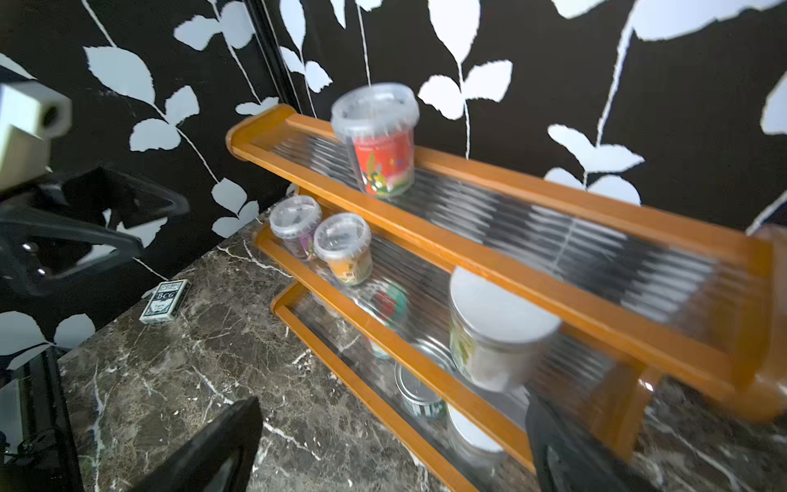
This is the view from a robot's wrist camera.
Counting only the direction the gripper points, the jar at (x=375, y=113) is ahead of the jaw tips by 6.7 inches.
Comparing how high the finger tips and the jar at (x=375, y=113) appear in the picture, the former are lower.
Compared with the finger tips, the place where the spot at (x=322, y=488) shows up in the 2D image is lower.
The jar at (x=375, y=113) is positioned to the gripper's left.
